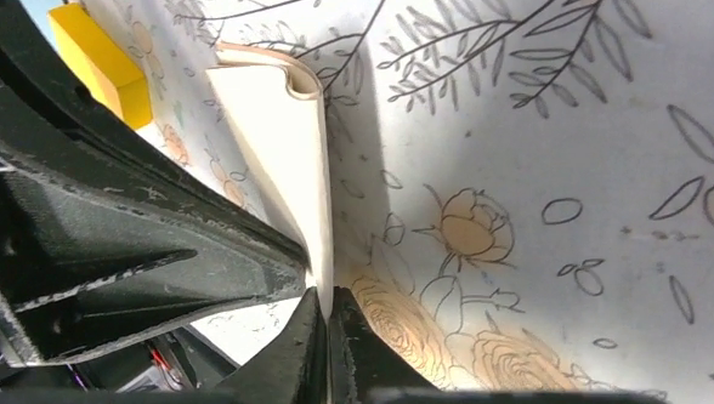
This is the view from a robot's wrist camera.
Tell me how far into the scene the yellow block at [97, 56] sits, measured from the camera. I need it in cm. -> around 19.3 cm
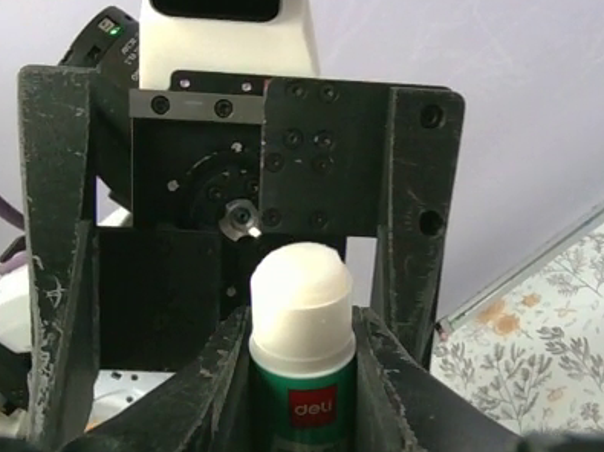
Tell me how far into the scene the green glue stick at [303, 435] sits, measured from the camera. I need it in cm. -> around 11.8 cm
